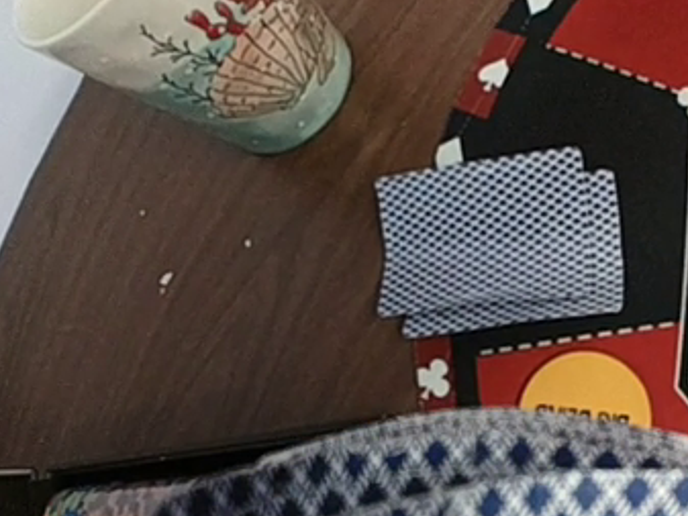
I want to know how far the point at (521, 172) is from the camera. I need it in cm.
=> Estimated at 25.6 centimetres.
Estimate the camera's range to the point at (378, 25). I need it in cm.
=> Looks like 32.8 centimetres.
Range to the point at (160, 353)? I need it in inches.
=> 13.6 inches.
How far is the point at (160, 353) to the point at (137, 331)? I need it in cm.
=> They're about 2.3 centimetres apart.
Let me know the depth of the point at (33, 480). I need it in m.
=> Approximately 0.328 metres.
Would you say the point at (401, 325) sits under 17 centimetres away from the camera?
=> no
